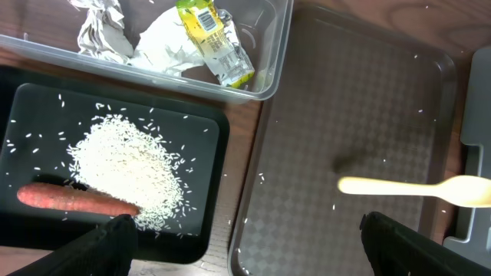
* **jaw tip to the black tray located at (34, 229) distance:** 33.2 centimetres.
* **fingertips to the carrot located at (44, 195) along approach axis:** 15.2 centimetres.
* **the carrot left/right from fingers:** Left by 23.0 centimetres.
